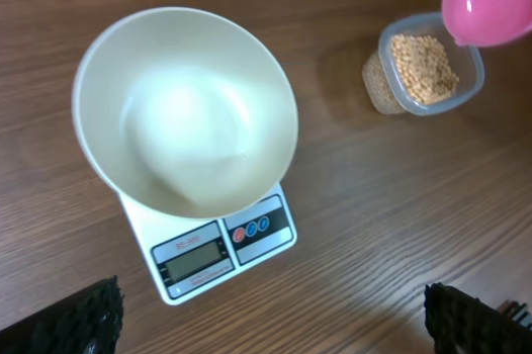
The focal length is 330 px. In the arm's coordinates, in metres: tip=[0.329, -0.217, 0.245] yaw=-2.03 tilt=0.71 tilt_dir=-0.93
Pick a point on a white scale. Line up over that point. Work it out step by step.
White scale: pixel (198, 252)
Going straight down, the gripper lands at: (189, 254)
Error right in the image ≈ 0.009 m
Error up in the image ≈ 0.003 m
Image right, in the arm's axes = (cos(yaw), sin(yaw)) = (cos(-2.03), sin(-2.03)) = (-0.443, -0.896)
Image up, in the arm's axes = (-sin(yaw), cos(yaw)) = (0.896, -0.443)
Move = error right × image right + error up × image up = 0.009 × (-0.443, -0.896) + 0.003 × (0.896, -0.443) = (-0.001, -0.009) m
Goal = tip + move = (0.329, -0.217) + (-0.001, -0.009) = (0.328, -0.226) m
Length of the move = √((-0.001)² + (-0.009)²) = 0.009 m
Lined up to begin with (within 0.02 m)? 0.009 < 0.02, so yes
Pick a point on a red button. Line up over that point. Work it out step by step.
Red button: pixel (239, 233)
Going straight down, the gripper lands at: (189, 254)
Error right in the image ≈ 0.048 m
Error up in the image ≈ 0.022 m
Image right, in the arm's axes = (cos(yaw), sin(yaw)) = (cos(-2.03), sin(-2.03)) = (-0.443, -0.896)
Image up, in the arm's axes = (-sin(yaw), cos(yaw)) = (0.896, -0.443)
Move = error right × image right + error up × image up = 0.048 × (-0.443, -0.896) + 0.022 × (0.896, -0.443) = (-0.002, -0.053) m
Goal = tip + move = (0.329, -0.217) + (-0.002, -0.053) = (0.327, -0.270) m
Length of the move = √((-0.002)² + (-0.053)²) = 0.053 m
Lined up to begin with (within 0.02 m)? 0.053 ≥ 0.02, so no
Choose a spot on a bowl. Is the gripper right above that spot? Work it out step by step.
Bowl: pixel (185, 105)
Going straight down, the gripper lands at: (189, 254)
Error right in the image ≈ -0.014 m
Error up in the image ≈ 0.139 m
Image right, in the arm's axes = (cos(yaw), sin(yaw)) = (cos(-2.03), sin(-2.03)) = (-0.443, -0.896)
Image up, in the arm's axes = (-sin(yaw), cos(yaw)) = (0.896, -0.443)
Move = error right × image right + error up × image up = -0.014 × (-0.443, -0.896) + 0.139 × (0.896, -0.443) = (0.131, -0.049) m
Goal = tip + move = (0.329, -0.217) + (0.131, -0.049) = (0.460, -0.266) m
Length of the move = √(0.131² + (-0.049)²) = 0.140 m
Lined up (within 0.02 m)? 0.140 ≥ 0.02, so no
